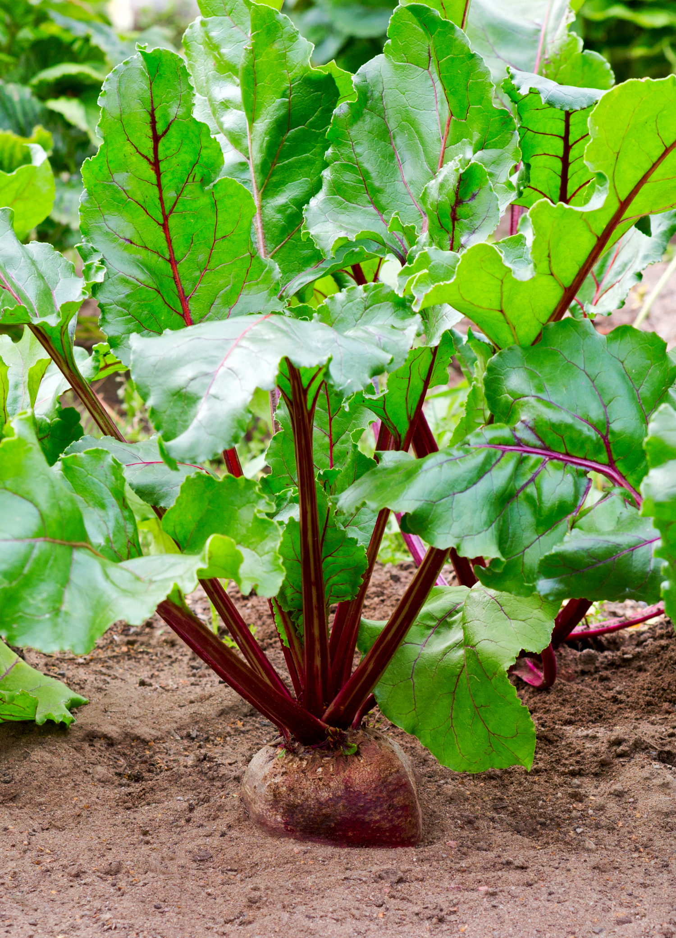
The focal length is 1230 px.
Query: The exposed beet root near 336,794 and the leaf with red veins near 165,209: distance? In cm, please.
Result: ~28.0 centimeters
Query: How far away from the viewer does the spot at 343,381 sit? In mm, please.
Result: ~473 millimeters
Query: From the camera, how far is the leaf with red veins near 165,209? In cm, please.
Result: ~55.4 centimeters
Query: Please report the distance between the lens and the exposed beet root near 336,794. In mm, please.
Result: ~571 millimeters
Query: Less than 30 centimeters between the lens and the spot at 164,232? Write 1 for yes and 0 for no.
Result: 0
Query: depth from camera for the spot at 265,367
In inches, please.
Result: ~17.9 inches
